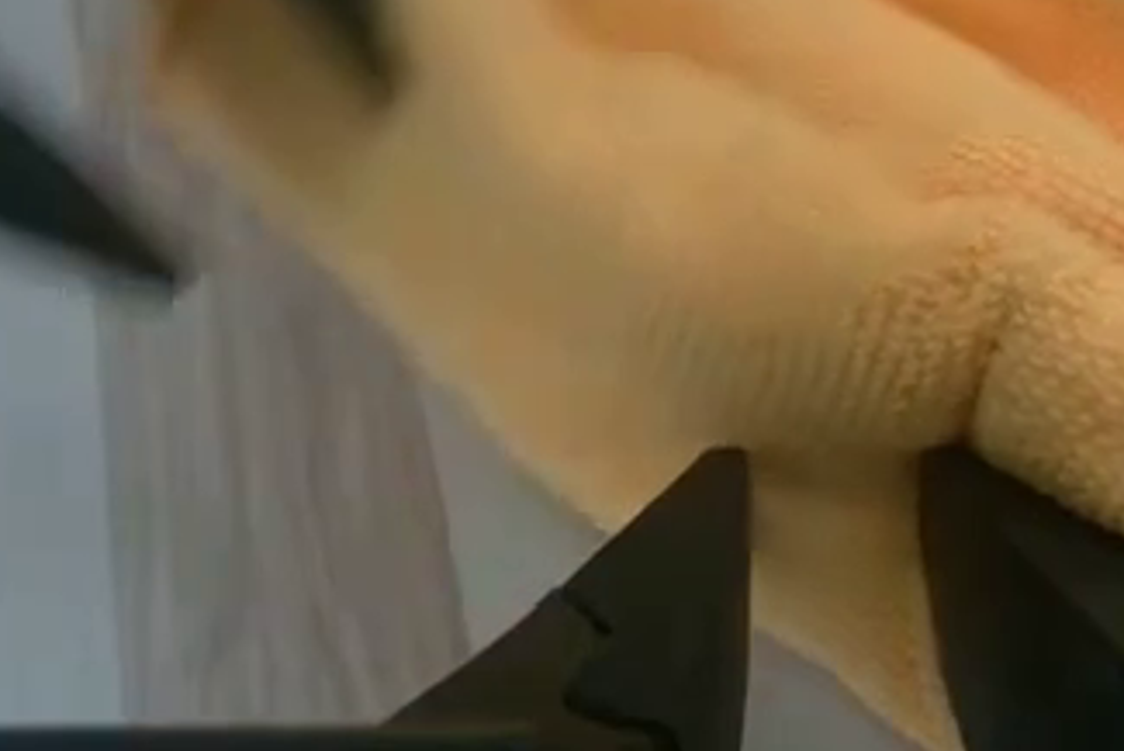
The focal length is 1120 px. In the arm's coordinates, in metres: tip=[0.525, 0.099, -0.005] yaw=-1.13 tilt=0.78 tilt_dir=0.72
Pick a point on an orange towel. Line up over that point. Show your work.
Orange towel: at (1008, 358)
Where the gripper would land: (839, 483)
Offset right in the image ≈ 0.018 m
Offset up in the image ≈ 0.005 m
Image right, in the arm's axes = (cos(yaw), sin(yaw)) = (cos(-1.13), sin(-1.13)) = (0.427, -0.904)
Image up, in the arm's axes = (-sin(yaw), cos(yaw)) = (0.904, 0.427)
Move = offset right × image right + offset up × image up = 0.018 × (0.427, -0.904) + 0.005 × (0.904, 0.427) = (0.012, -0.014) m
Goal = tip + move = (0.525, 0.099) + (0.012, -0.014) = (0.537, 0.085) m
Distance to move = √(0.012² + (-0.014)²) = 0.018 m
Lined up before moving (within 0.02 m)? 0.018 < 0.02, so yes
